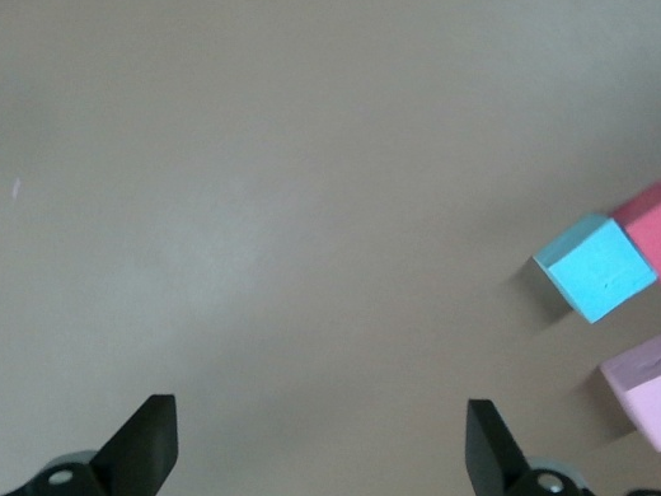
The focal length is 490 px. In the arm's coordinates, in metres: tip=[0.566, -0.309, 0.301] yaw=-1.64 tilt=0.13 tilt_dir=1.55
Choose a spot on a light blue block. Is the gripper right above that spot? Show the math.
Light blue block: at (595, 268)
Going straight down, the gripper lands at: (385, 273)
Gap right in the image: about 0.169 m
Gap up in the image: about 0.013 m
Image right, in the arm's axes = (cos(yaw), sin(yaw)) = (cos(-1.64), sin(-1.64)) = (-0.069, -0.998)
Image up, in the arm's axes = (-sin(yaw), cos(yaw)) = (0.998, -0.069)
Move = gap right * image right + gap up * image up = 0.169 * (-0.069, -0.998) + 0.013 * (0.998, -0.069) = (0.001, -0.170) m
Target = tip + move = (0.566, -0.309) + (0.001, -0.170) = (0.567, -0.479) m
Length of the move = sqrt(0.001^2 + (-0.170)^2) = 0.170 m
Lined up (within 0.02 m)? 0.170 >= 0.02, so no
